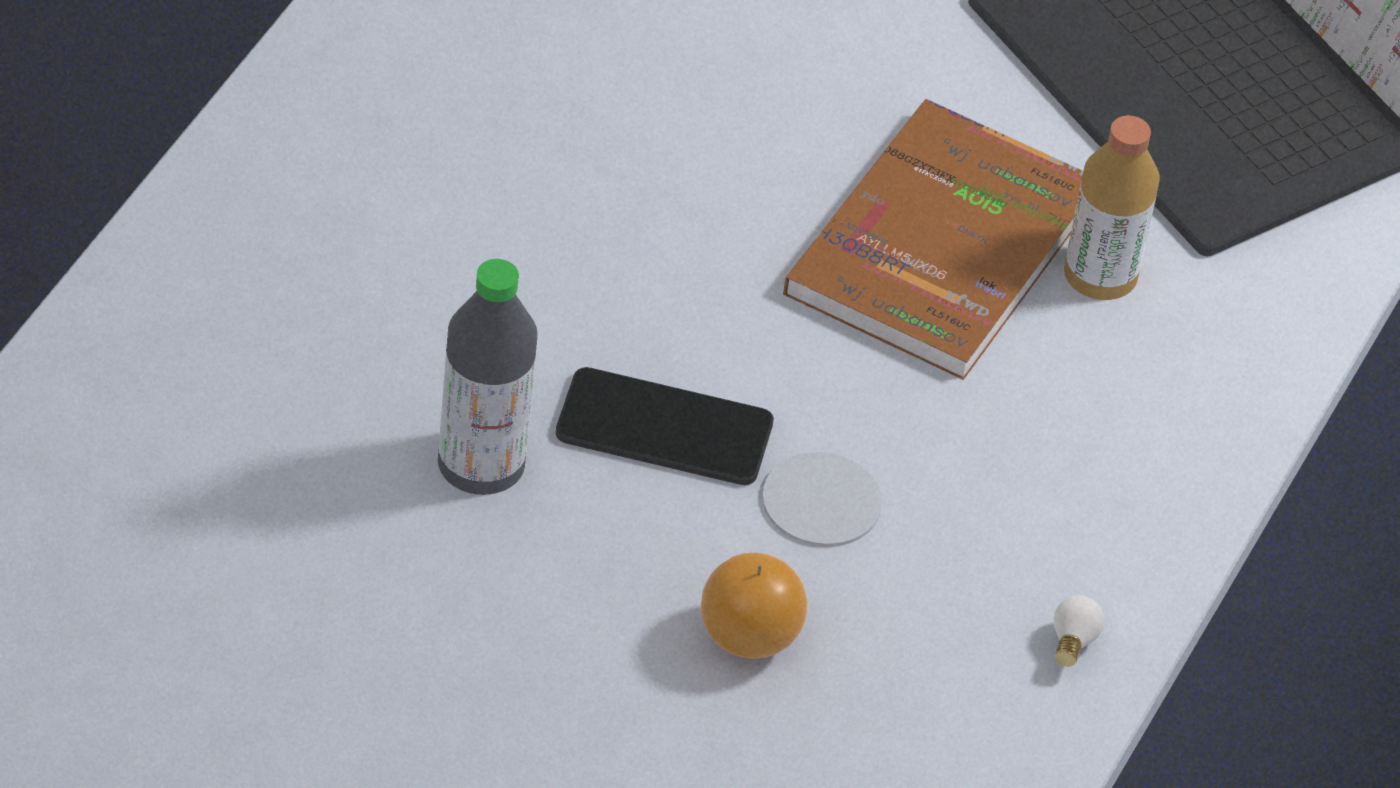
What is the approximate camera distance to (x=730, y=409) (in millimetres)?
4064

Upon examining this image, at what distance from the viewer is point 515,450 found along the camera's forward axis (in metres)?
3.976

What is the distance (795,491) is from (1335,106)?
60.7 cm

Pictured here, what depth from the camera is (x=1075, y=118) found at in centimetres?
430.3

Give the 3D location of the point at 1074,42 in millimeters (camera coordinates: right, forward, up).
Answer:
(298, 4348, 280)

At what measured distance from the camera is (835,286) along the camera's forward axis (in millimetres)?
4139

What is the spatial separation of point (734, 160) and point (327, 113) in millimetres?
319

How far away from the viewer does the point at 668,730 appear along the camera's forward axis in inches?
152.35

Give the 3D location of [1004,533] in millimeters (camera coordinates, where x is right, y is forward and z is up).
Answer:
(224, 4018, -103)

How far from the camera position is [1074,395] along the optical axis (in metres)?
4.114

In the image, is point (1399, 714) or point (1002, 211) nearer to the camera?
point (1002, 211)

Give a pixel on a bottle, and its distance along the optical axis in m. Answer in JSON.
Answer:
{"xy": [1113, 213], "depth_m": 4.110}

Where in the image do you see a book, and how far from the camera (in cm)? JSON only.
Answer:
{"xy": [940, 239], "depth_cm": 418.1}

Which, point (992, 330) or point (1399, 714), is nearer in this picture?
point (992, 330)

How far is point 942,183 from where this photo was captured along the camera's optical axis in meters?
4.220

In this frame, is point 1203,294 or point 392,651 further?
point 1203,294

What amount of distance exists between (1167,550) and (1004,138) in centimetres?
40.8

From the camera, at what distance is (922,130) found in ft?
13.964

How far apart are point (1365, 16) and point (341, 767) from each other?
3.561 ft
